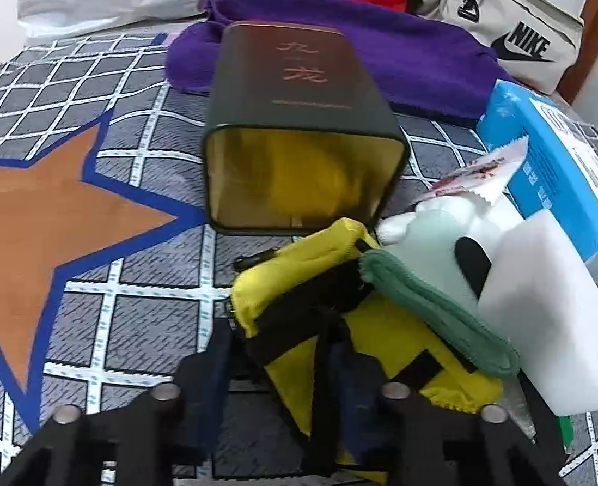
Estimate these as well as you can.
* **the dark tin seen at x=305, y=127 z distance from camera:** 11.0 cm
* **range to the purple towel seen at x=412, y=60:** 32.0 cm
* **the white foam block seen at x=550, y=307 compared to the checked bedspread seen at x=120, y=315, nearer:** The white foam block
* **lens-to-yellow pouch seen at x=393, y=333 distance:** 11.5 cm
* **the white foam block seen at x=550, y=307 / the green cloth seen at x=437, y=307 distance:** 4.3 cm
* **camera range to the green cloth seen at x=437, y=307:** 10.6 cm
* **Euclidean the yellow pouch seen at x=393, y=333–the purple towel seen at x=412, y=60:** 32.6 cm
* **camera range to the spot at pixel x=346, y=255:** 11.4 cm
